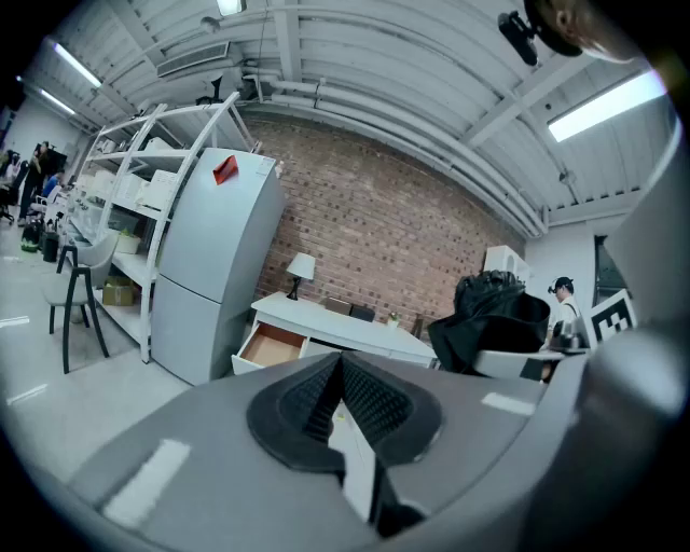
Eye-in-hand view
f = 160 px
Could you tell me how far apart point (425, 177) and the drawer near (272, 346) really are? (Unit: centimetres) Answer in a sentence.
In the real scene, point (425, 177) and the drawer near (272, 346) are separated by 217.2 cm, point to point.
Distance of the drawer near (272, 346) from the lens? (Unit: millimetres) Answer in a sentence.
The drawer near (272, 346) appears at a camera distance of 891 mm.
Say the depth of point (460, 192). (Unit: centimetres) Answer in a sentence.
The z-distance from the camera to point (460, 192) is 166.5 cm.
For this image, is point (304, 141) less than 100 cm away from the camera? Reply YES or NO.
NO
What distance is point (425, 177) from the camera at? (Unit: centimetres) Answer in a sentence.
The camera sees point (425, 177) at a depth of 158.4 cm.
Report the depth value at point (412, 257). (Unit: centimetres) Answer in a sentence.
From the viewpoint of this photo, point (412, 257) is 156.6 cm away.
